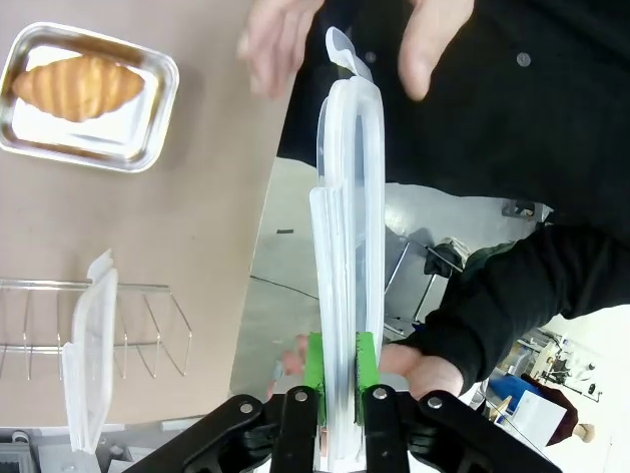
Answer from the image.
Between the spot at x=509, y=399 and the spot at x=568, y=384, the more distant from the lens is the spot at x=568, y=384.
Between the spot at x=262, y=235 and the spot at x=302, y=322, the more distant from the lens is the spot at x=302, y=322.
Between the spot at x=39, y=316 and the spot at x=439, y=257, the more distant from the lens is the spot at x=439, y=257.
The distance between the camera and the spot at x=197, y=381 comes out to 51cm.
